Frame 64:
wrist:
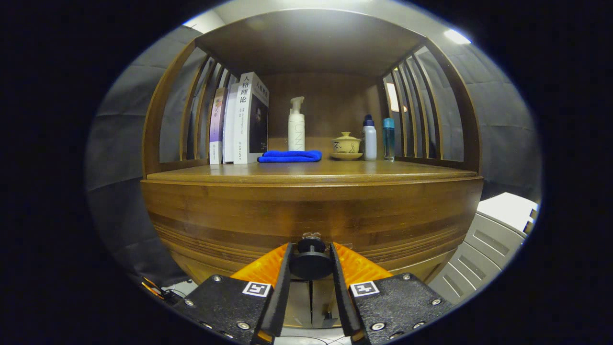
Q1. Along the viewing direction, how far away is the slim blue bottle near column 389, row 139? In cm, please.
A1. 39.1 centimetres

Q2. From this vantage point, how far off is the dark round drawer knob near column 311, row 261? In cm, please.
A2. 11.0 centimetres

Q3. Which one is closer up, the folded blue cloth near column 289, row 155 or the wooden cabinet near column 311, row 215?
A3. the wooden cabinet

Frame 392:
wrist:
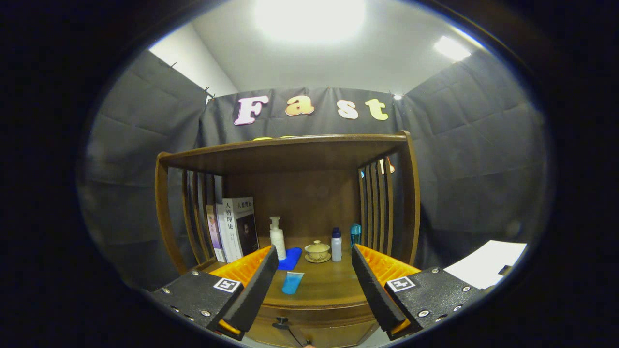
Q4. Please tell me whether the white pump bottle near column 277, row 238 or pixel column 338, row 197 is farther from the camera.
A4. pixel column 338, row 197

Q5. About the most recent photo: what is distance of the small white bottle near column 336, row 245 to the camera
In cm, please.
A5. 44.7 centimetres

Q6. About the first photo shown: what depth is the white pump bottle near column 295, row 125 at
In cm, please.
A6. 37.0 centimetres

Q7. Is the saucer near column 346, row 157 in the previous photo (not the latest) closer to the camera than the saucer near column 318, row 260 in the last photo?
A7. yes

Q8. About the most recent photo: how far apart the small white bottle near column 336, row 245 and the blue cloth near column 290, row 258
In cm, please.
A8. 16.2 centimetres

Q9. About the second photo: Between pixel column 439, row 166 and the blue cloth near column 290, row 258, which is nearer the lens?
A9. the blue cloth near column 290, row 258

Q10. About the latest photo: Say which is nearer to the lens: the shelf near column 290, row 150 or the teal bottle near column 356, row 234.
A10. the shelf

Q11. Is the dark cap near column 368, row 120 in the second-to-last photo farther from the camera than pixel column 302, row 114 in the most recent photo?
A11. no

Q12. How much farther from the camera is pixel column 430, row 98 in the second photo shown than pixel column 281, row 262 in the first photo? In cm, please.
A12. 74.2 centimetres

